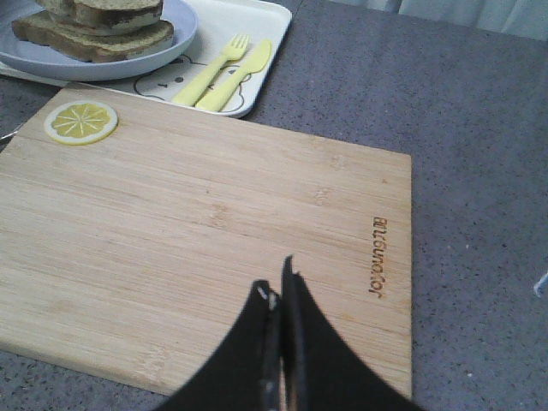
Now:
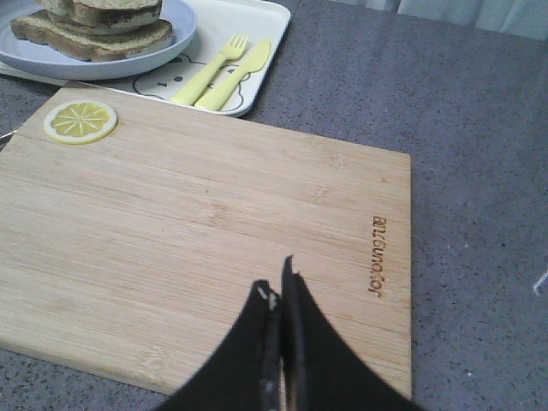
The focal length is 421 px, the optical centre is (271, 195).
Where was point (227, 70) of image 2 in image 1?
[228, 71]
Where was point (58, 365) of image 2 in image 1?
[58, 366]
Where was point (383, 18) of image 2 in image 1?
[383, 19]
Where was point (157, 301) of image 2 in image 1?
[156, 302]
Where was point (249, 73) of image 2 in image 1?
[250, 73]
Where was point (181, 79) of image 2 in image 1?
[181, 80]
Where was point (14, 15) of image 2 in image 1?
[15, 16]
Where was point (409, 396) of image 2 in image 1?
[409, 397]
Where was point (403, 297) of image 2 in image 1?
[404, 298]
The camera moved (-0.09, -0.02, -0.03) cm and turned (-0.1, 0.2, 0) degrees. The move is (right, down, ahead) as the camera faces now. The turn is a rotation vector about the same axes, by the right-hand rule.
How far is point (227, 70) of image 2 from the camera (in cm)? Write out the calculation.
Same point in image 1: (228, 71)
Lens distortion: small
Without the rotation = (228, 71) rotated by (0.1, -0.2, 0) degrees = (226, 70)
Parallax in x = 226 - 227 = -1 px, too small to triangulate
Depth by eye ≈ 47.0 cm
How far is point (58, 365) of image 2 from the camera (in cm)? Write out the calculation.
Same point in image 1: (58, 366)
Lens distortion: small
Without the rotation = (58, 366) rotated by (0.1, -0.2, 0) degrees = (56, 365)
Parallax in x = 56 - 58 = -2 px, too small to triangulate
Depth by eye ≈ 24.4 cm
